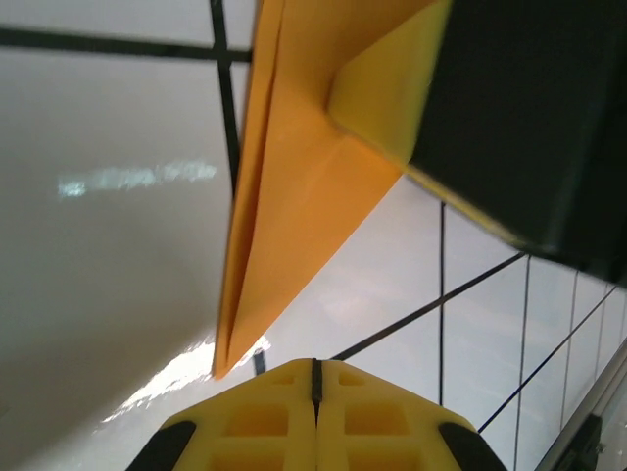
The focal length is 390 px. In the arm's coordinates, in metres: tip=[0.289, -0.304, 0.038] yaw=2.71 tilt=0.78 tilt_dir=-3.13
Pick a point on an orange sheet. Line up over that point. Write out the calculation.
Orange sheet: at (312, 182)
Where the gripper would land: (253, 342)
Offset right in the picture: about 0.020 m
Offset up in the picture: about 0.047 m
Picture right, in the arm's axes = (cos(yaw), sin(yaw)) = (cos(2.71), sin(2.71)) = (-0.908, 0.418)
Picture up, in the arm's axes = (-sin(yaw), cos(yaw)) = (-0.418, -0.908)
Move = offset right * picture right + offset up * picture up = 0.020 * (-0.908, 0.418) + 0.047 * (-0.418, -0.908) = (-0.038, -0.034) m
Goal = tip + move = (0.289, -0.304) + (-0.038, -0.034) = (0.251, -0.338) m
Length of the move = sqrt((-0.038)^2 + (-0.034)^2) = 0.051 m
Already lined up (within 0.02 m)? 0.051 >= 0.02, so no
